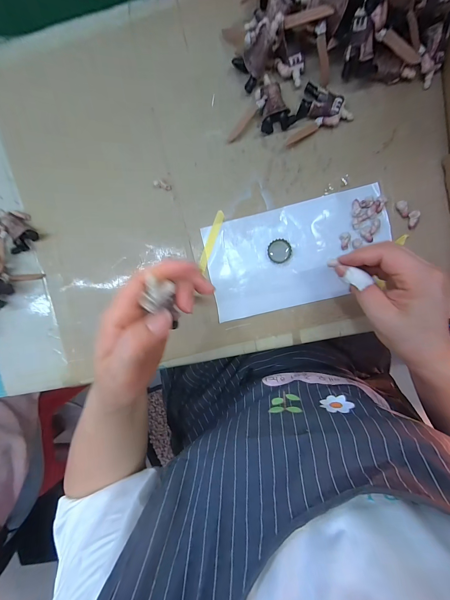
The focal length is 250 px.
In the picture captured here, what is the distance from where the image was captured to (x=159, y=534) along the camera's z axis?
19.5 centimetres

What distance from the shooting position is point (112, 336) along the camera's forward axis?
0.174 m

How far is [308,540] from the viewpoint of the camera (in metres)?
0.173

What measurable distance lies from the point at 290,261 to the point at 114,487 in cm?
33.0

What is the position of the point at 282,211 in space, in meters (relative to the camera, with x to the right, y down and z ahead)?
(0.070, -0.107, 0.296)

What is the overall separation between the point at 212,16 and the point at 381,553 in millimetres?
515

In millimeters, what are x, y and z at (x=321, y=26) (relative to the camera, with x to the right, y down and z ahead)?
(93, -265, 237)

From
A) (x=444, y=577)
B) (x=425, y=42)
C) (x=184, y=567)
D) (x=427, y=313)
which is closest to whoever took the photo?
(x=444, y=577)

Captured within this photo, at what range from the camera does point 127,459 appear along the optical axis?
0.288 meters

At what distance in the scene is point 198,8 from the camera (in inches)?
10.98

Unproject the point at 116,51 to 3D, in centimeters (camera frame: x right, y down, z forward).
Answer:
(-12.8, -29.5, 29.1)

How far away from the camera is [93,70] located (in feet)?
0.965

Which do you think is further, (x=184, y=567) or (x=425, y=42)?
(x=425, y=42)

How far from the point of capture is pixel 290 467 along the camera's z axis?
0.666ft

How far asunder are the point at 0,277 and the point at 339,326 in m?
0.434

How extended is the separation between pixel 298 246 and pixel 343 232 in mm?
54

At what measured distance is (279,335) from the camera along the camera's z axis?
315 mm

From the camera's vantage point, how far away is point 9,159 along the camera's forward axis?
31.2 centimetres

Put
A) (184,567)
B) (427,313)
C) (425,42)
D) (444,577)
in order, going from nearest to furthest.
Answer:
(444,577) < (184,567) < (427,313) < (425,42)

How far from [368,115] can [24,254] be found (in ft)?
1.484

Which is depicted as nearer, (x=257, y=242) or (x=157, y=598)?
(x=157, y=598)

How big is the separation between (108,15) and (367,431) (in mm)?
525
